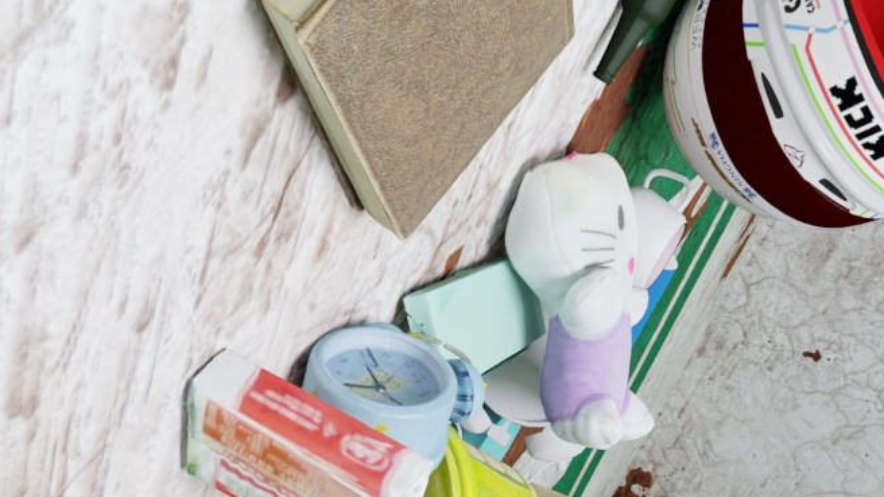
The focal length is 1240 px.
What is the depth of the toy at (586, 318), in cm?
87.0
